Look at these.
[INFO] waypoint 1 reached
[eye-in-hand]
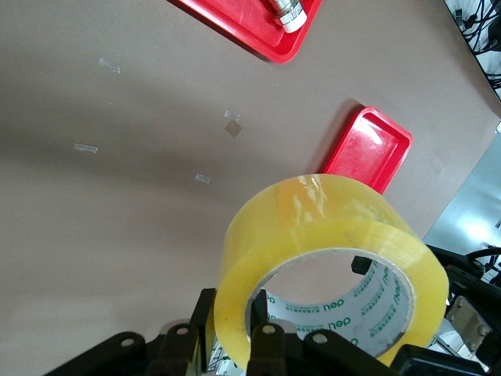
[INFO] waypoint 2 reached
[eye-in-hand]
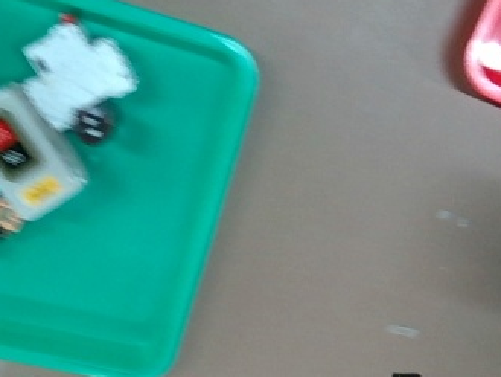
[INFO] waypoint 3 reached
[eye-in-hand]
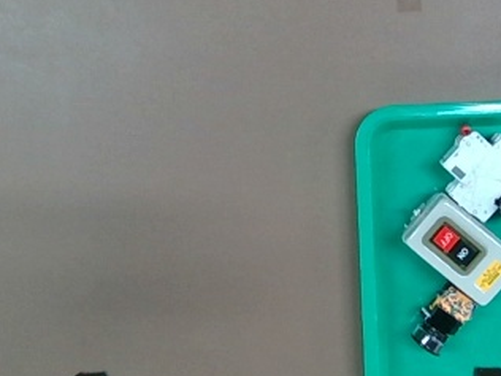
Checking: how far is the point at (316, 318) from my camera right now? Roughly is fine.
approx. 62 cm

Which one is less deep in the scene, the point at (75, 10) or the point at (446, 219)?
the point at (446, 219)

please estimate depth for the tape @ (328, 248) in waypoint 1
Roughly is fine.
approx. 13 cm

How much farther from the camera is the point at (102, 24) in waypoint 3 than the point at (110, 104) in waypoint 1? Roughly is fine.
16 cm

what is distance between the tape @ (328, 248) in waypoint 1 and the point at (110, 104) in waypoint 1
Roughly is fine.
approx. 44 cm

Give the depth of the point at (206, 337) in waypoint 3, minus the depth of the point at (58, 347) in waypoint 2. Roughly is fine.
9 cm

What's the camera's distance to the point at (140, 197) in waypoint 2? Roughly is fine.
approx. 53 cm

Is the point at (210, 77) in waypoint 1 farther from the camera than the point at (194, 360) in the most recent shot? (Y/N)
N

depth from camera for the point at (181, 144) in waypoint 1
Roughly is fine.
approx. 54 cm

